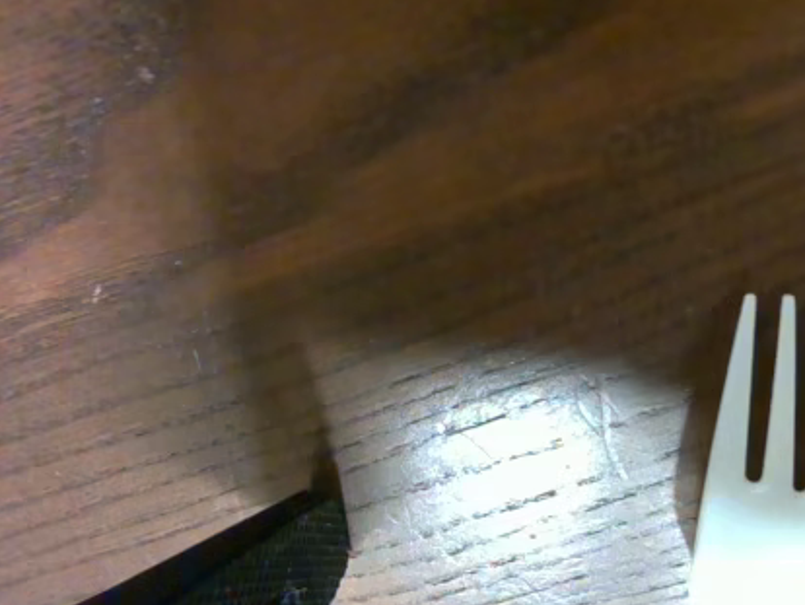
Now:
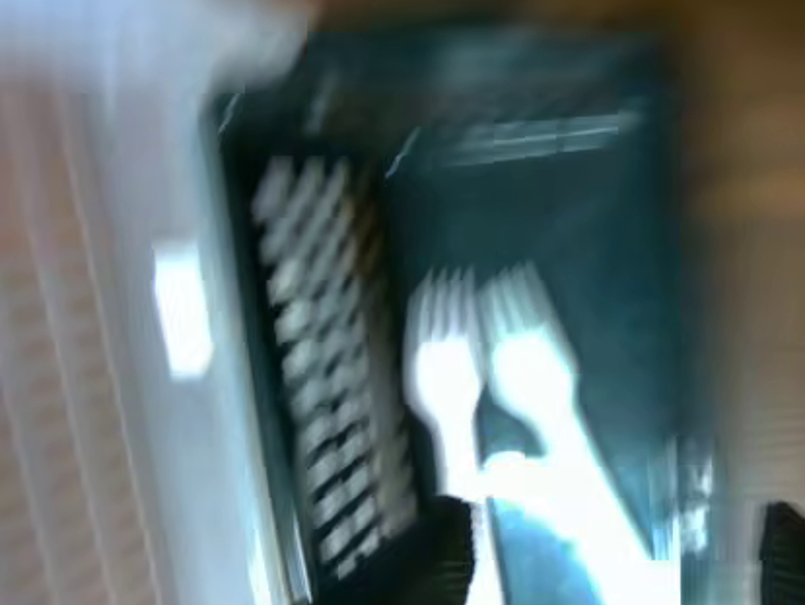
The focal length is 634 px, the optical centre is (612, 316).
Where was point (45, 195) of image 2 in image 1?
out of view
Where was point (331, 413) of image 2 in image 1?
out of view
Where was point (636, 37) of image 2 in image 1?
out of view
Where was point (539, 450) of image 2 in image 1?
out of view
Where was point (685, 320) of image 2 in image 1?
out of view
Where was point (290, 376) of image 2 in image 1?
out of view
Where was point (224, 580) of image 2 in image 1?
out of view
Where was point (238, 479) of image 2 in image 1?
out of view
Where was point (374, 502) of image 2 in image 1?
out of view
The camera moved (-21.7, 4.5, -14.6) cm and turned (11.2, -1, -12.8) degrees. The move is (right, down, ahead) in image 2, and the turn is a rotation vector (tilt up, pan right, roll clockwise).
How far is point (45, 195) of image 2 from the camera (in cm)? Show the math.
Match in image 1: out of view, so can't triangulate
Depth: about 26.5 cm
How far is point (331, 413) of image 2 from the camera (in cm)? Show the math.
Match in image 1: out of view, so can't triangulate
Depth: about 20.6 cm
